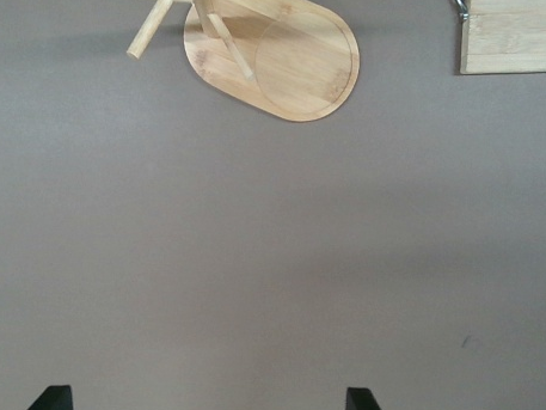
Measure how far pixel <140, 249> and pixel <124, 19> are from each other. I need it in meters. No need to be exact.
0.29 meters

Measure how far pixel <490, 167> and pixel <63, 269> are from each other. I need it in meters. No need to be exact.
0.58 meters

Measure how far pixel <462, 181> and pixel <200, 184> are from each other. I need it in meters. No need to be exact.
0.34 meters

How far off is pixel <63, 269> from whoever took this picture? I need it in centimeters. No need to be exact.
60 centimeters

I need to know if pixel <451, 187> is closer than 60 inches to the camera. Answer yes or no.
Yes

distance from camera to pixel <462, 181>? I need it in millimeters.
626 millimeters

